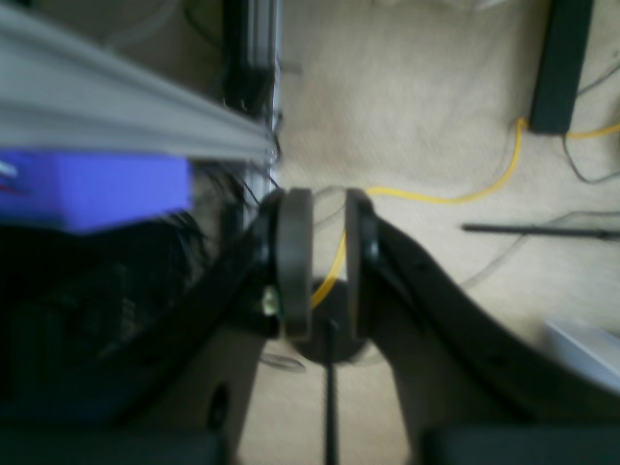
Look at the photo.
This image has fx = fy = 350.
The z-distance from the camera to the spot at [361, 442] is 956 millimeters.
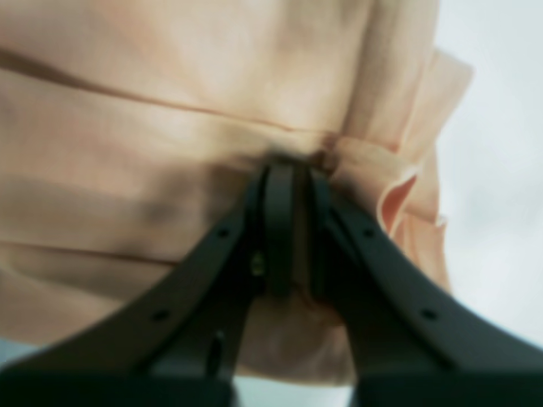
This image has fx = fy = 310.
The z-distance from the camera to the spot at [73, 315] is 115 millimeters.
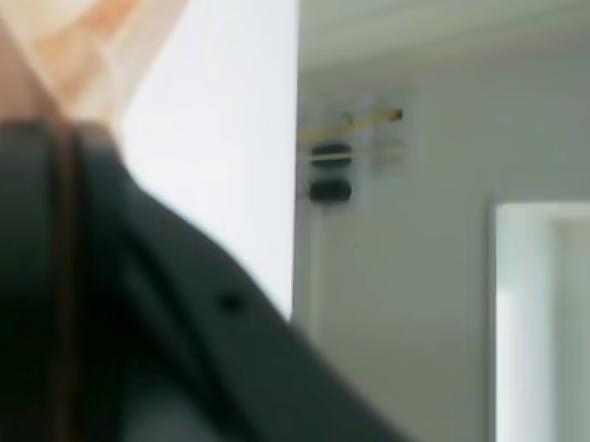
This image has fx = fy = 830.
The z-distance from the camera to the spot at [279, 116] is 546 millimeters.
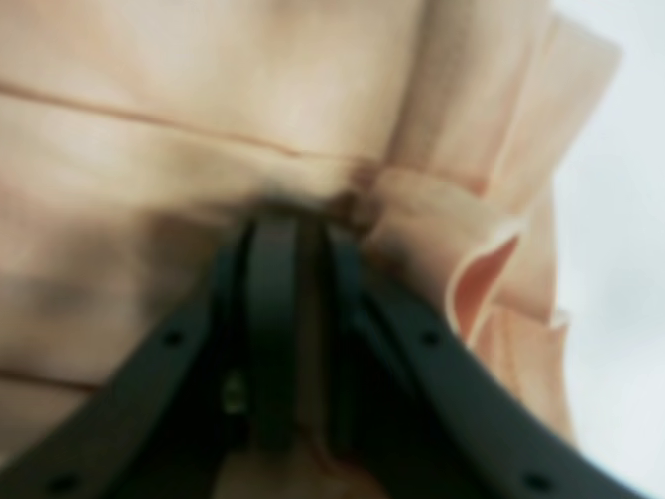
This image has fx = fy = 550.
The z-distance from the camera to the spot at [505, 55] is 110 millimeters.
